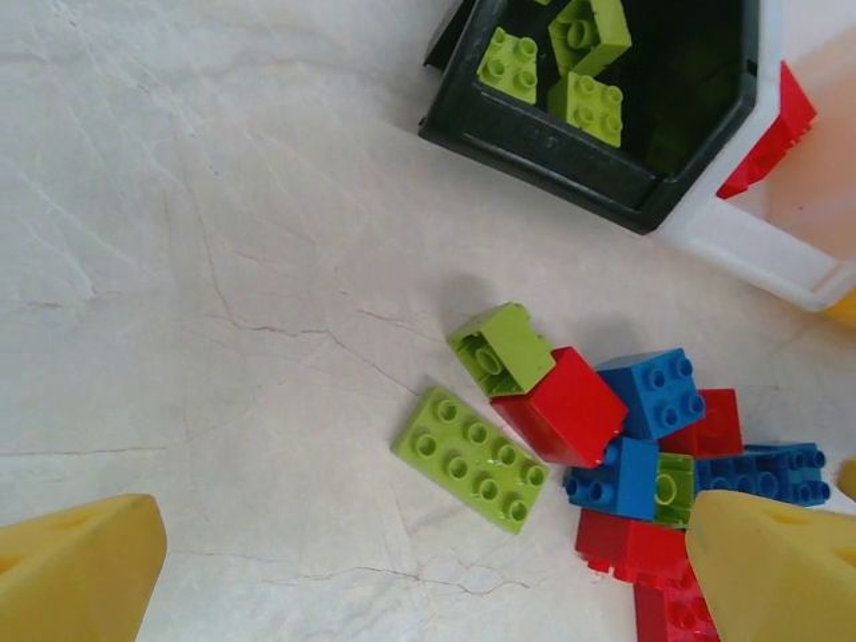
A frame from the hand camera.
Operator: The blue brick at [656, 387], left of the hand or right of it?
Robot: Easy: right.
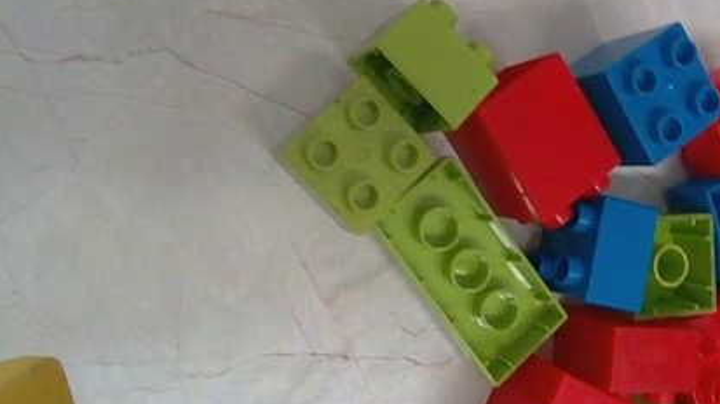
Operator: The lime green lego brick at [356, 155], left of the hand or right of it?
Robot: Easy: left.
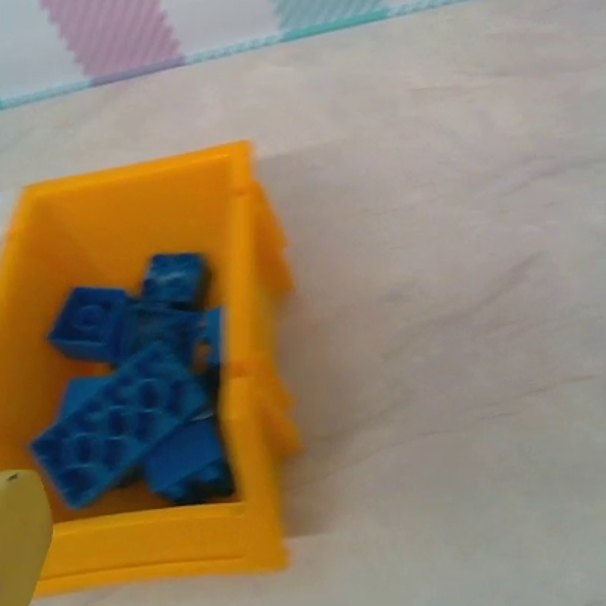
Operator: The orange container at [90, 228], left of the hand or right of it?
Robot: Easy: left.
